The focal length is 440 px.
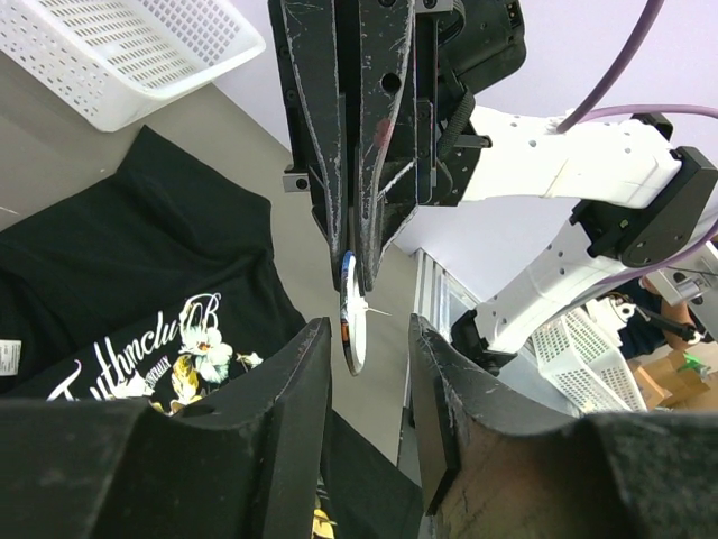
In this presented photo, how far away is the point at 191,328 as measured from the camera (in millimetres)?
432

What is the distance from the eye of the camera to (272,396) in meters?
0.081

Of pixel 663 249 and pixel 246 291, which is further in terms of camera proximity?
pixel 246 291

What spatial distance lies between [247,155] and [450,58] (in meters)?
0.491

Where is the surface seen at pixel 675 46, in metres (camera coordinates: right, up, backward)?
(0.443, 0.318, -0.617)

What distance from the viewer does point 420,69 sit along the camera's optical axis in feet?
0.668

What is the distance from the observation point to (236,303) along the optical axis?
496 millimetres

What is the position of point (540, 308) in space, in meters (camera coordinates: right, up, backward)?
(0.205, -0.044, -0.512)

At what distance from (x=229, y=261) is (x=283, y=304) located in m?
0.084

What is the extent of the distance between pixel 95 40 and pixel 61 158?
233 millimetres

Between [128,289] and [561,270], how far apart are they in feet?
1.463

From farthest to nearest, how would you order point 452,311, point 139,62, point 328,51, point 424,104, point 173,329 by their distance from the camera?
point 452,311 > point 139,62 > point 173,329 > point 424,104 > point 328,51

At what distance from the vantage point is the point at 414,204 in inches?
8.41

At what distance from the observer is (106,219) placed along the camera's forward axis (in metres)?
0.439

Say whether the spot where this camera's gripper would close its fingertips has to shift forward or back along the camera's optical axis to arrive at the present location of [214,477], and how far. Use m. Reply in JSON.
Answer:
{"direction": "back", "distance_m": 0.103}

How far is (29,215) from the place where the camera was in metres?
0.396

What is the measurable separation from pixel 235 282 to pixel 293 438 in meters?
0.459

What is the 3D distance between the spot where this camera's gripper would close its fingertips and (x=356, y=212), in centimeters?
4.2

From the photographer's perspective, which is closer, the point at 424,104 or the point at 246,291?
the point at 424,104

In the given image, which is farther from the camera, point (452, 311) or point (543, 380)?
point (543, 380)

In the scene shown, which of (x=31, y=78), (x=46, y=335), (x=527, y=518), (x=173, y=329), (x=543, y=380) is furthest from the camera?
(x=543, y=380)

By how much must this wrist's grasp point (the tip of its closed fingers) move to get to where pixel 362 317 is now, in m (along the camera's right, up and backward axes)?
(-0.002, 0.003, -0.001)

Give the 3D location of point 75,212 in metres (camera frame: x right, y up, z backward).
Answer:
(-0.281, 0.056, -0.422)

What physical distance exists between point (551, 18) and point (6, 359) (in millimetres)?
739

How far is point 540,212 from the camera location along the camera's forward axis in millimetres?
835

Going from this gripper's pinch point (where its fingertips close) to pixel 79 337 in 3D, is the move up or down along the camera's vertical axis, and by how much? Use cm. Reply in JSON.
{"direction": "down", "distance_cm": 3.7}

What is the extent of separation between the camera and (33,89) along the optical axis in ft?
1.549
